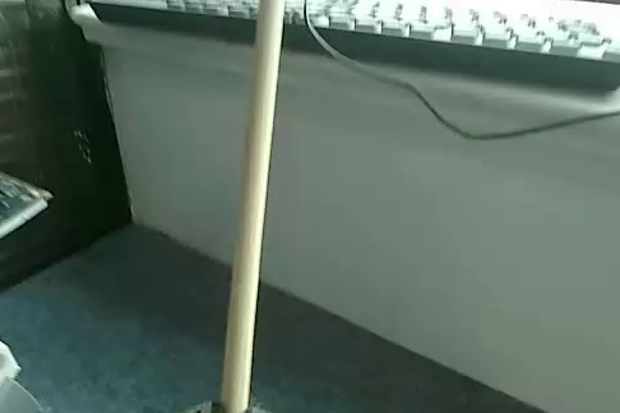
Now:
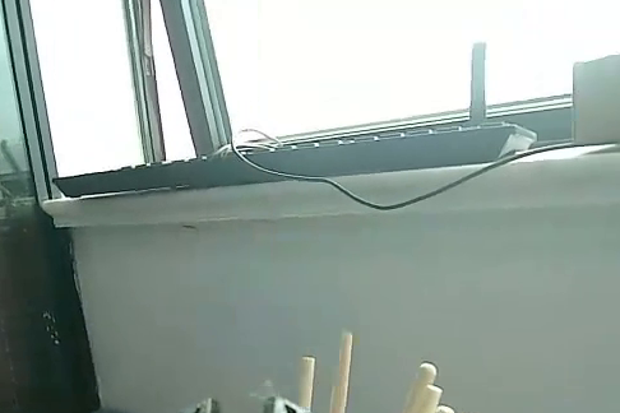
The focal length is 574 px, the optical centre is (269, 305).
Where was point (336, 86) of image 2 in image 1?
out of view
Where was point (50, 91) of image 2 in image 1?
out of view
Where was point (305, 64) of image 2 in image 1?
out of view
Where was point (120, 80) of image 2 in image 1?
out of view
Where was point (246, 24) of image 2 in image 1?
out of view
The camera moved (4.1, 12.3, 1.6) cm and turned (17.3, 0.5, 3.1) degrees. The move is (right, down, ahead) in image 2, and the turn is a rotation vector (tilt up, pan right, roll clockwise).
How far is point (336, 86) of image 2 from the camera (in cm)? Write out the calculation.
Match in image 1: out of view, so can't triangulate
Estimated depth: about 75.8 cm
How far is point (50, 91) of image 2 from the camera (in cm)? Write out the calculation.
Match in image 1: out of view, so can't triangulate
Estimated depth: about 84.1 cm
